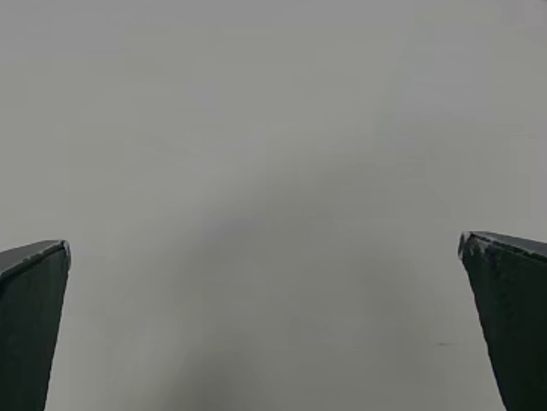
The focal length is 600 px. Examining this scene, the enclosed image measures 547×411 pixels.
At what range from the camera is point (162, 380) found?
0.152 meters

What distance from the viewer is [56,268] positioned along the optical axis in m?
0.096

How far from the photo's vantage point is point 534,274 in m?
0.089

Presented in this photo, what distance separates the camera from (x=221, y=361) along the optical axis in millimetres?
155

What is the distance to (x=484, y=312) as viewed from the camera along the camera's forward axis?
102 mm

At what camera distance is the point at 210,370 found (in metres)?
0.154

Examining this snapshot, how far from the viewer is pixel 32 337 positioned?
0.082 meters

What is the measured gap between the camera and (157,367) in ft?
0.506
